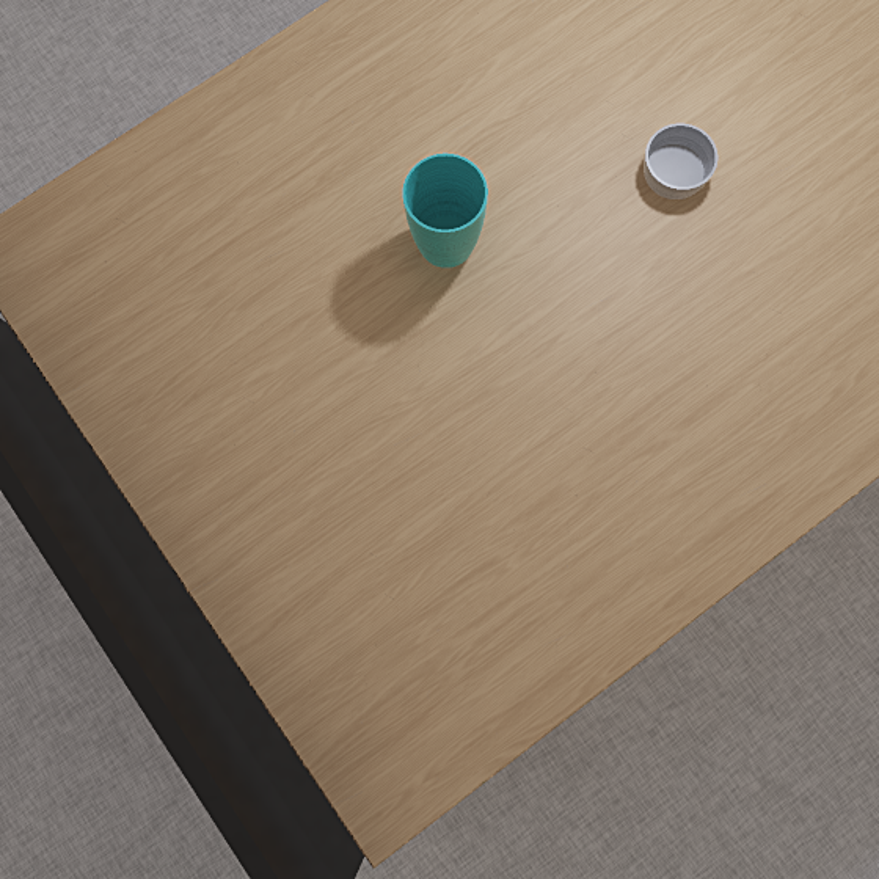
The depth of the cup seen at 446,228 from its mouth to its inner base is 12.3 cm.
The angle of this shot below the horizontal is 78°.
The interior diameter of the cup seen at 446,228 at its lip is 8.3 cm.
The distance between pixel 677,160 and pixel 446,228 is 28.5 cm.
